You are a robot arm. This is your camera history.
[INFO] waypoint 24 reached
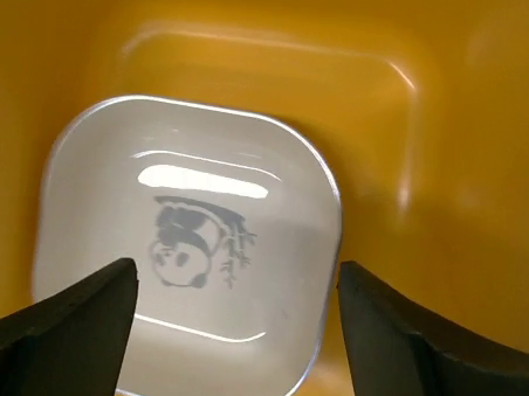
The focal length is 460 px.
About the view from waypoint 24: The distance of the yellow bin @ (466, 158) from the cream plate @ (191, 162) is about 0.128 m.
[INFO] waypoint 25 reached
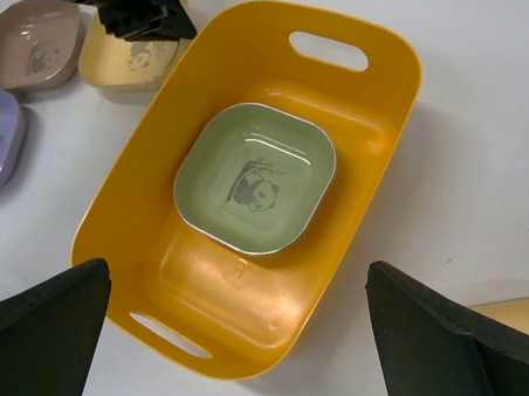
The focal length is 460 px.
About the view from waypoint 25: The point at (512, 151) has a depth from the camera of 0.442 m.
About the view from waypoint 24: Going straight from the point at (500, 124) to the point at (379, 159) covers 0.079 m.
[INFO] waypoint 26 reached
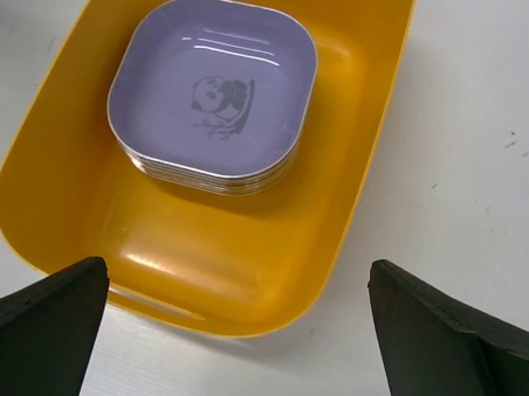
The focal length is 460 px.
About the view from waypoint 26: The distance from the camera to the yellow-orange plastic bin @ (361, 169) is 0.281 m.
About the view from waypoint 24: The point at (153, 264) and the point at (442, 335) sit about 0.186 m from each other.
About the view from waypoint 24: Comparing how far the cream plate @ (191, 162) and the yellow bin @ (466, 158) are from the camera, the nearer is the yellow bin.
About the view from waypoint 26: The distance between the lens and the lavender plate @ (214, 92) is 0.372 m.
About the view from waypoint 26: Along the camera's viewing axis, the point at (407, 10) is 0.315 m out.
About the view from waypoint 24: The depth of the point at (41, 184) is 0.224 m.
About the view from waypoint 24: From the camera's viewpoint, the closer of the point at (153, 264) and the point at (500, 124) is the point at (500, 124).
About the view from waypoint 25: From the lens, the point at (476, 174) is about 0.441 m away.
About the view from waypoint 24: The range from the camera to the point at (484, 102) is 0.168 m.
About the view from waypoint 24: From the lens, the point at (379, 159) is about 0.229 m away.
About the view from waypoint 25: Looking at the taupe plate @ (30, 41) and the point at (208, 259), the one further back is the taupe plate @ (30, 41).
